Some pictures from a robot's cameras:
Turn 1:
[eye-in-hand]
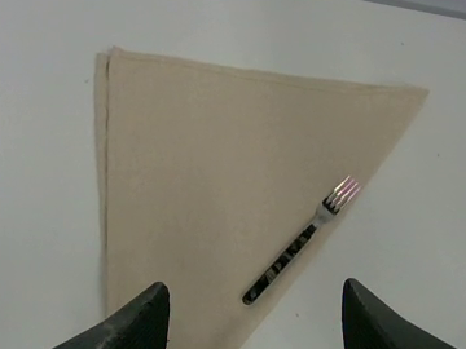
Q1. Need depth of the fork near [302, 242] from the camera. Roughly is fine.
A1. 591 millimeters

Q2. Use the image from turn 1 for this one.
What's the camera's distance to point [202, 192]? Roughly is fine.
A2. 584 millimeters

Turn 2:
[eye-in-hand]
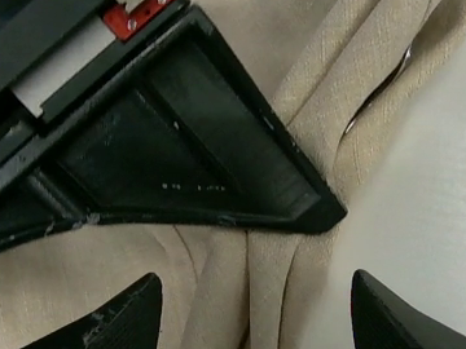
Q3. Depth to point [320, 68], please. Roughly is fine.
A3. 185 millimeters

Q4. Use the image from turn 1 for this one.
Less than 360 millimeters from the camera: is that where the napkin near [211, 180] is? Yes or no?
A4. No

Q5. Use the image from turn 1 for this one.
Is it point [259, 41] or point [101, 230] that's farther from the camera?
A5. Point [259, 41]

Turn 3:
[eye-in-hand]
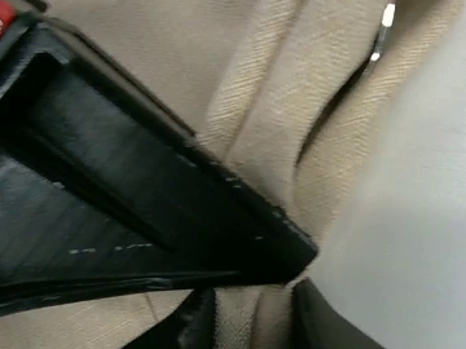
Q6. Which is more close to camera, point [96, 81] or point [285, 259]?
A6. Point [96, 81]

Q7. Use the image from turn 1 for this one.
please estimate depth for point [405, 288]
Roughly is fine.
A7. 614 millimeters

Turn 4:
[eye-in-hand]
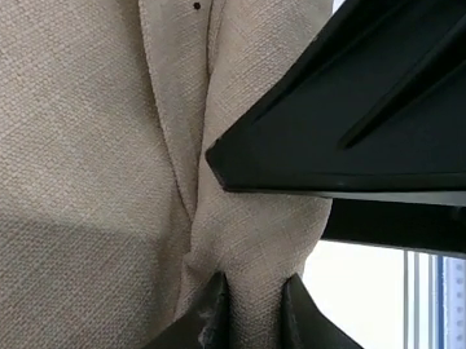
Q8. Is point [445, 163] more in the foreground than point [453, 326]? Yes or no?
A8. Yes

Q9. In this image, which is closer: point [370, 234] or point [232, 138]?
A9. Point [232, 138]

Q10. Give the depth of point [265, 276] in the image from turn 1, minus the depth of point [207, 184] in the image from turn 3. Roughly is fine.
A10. 440 millimeters

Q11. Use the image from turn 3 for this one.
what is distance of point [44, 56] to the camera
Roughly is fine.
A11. 100 millimeters

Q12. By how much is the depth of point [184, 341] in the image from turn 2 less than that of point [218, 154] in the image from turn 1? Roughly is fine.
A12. 434 millimeters

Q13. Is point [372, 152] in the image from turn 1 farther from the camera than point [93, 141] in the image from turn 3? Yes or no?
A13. Yes

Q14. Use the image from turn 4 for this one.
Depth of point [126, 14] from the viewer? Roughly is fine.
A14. 143 millimeters

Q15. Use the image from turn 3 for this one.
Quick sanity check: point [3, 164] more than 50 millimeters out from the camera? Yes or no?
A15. Yes

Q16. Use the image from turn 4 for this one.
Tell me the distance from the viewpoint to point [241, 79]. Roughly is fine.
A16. 148 millimeters

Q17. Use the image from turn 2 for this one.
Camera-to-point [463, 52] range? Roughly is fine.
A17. 181 millimeters

